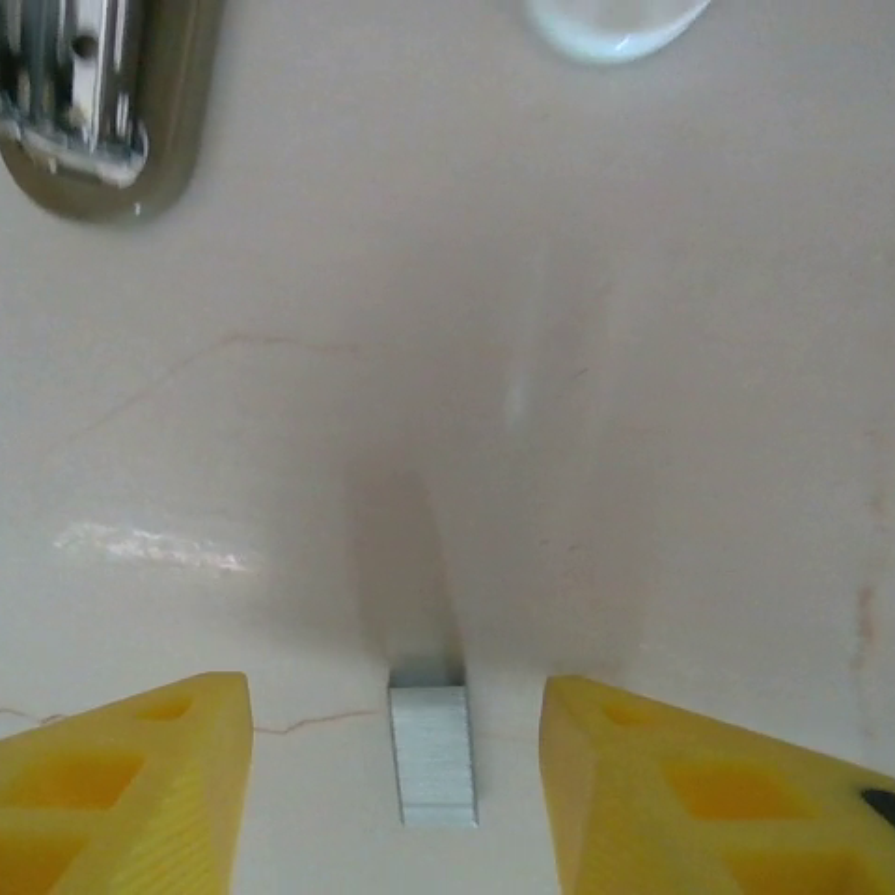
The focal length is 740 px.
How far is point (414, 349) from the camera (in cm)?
10.9
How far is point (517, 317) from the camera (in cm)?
10.6
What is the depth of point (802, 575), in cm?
10.9
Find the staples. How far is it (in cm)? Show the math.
Pixel: (433, 752)
Opposite edges: (396, 760), (470, 753)
Size in the image = √((470 - 396)² + (760 - 753)²) = 74 px
Real size ≈ 1.2 cm
Depth = focal length × real size / size in the image = 740 × 1.2 / 74 = 12.0 cm
